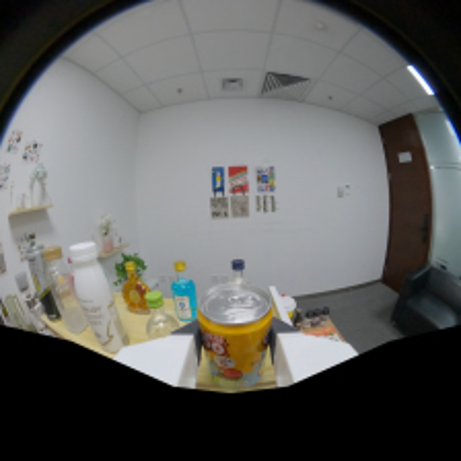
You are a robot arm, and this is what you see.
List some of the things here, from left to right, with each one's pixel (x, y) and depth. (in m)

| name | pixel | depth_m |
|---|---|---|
| white bottle | [91, 287] | 0.150 |
| green potted plant | [120, 268] | 1.285 |
| clear glass bottle | [134, 291] | 0.264 |
| clear bottle with green cap | [161, 324] | 0.157 |
| blue liquid bottle | [184, 291] | 0.252 |
| bottle with dark blue cap | [237, 266] | 0.255 |

